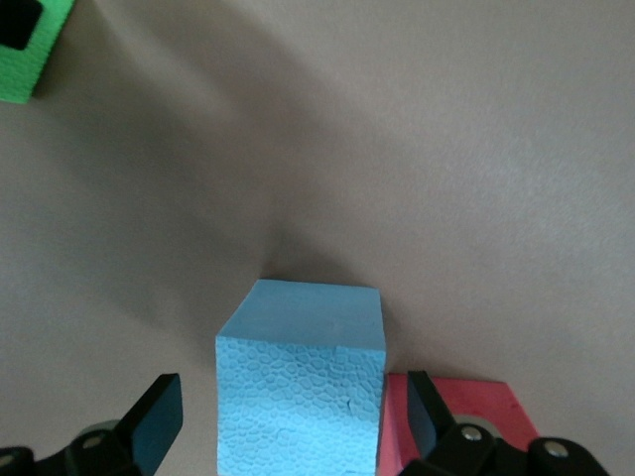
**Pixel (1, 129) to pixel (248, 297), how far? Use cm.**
approx 14.0 cm

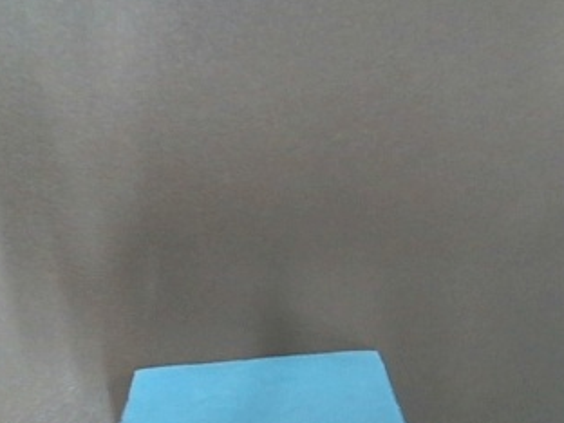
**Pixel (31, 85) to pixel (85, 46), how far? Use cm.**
approx 1.4 cm

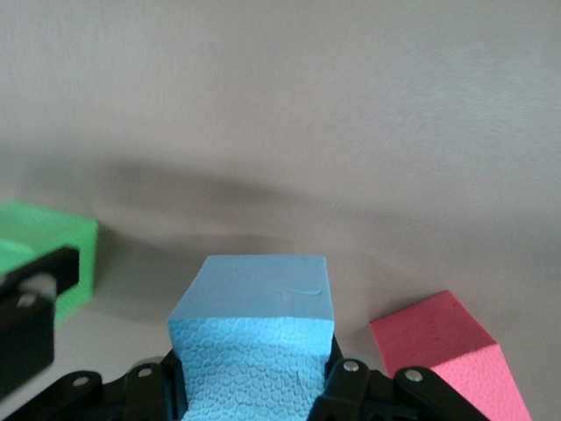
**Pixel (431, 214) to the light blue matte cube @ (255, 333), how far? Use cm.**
approx 15.2 cm

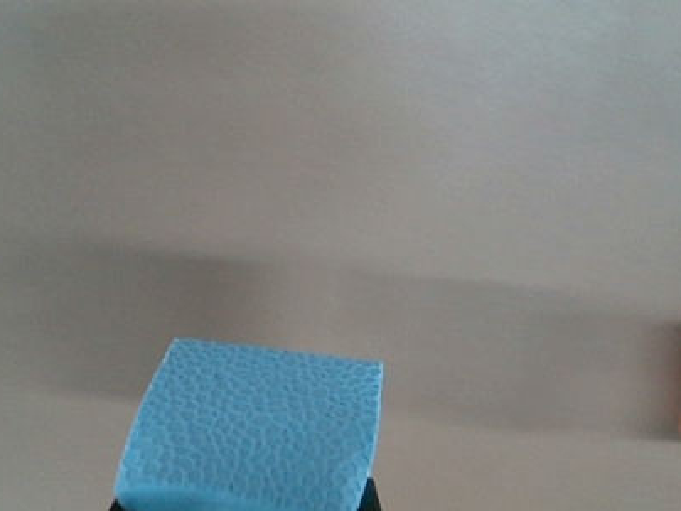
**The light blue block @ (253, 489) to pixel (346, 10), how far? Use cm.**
approx 17.8 cm

